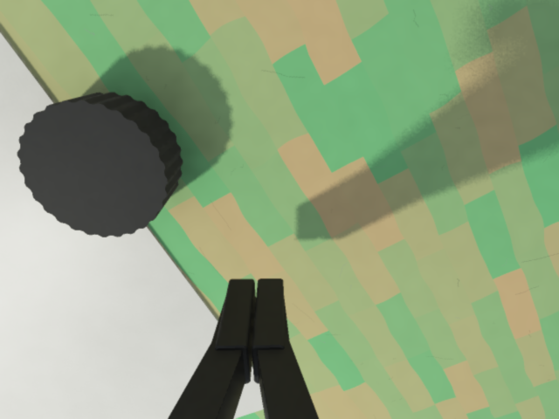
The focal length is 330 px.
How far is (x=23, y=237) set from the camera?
14.7 centimetres

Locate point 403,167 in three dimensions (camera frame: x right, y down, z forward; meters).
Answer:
(0.051, -0.017, 0.137)

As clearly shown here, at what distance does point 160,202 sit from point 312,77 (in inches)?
2.79

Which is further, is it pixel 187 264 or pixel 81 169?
pixel 187 264

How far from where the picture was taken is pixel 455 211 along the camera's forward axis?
14.6 centimetres

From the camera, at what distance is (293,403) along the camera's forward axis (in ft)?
0.27

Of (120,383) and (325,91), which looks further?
(120,383)

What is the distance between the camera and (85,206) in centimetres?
11.7

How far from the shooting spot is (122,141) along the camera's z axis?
108mm

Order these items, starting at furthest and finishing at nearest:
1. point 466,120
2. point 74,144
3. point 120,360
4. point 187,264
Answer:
point 120,360 > point 187,264 > point 466,120 > point 74,144

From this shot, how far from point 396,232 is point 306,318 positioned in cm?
6.4

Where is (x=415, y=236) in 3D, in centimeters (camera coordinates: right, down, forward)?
(6.2, 1.3, 15.2)

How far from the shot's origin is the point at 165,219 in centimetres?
14.6

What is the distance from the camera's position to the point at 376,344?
0.18 meters

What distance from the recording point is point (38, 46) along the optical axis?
4.55 inches

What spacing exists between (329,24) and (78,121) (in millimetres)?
89

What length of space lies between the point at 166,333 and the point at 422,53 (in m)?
0.17

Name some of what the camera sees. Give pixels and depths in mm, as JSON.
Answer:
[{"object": "cap", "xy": [100, 162], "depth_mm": 110}]
